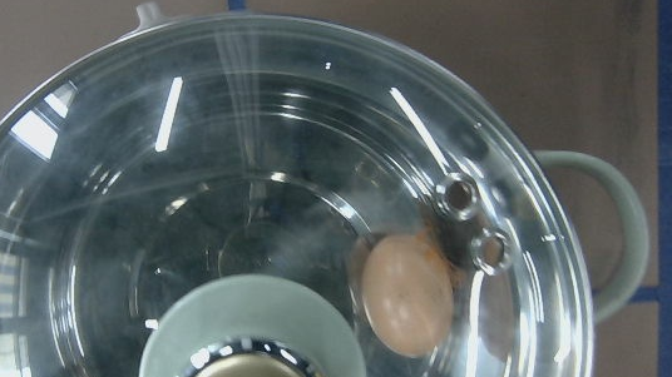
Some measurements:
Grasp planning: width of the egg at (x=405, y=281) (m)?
I'd put it at 0.042m.
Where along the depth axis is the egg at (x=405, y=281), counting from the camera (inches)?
10.4in.
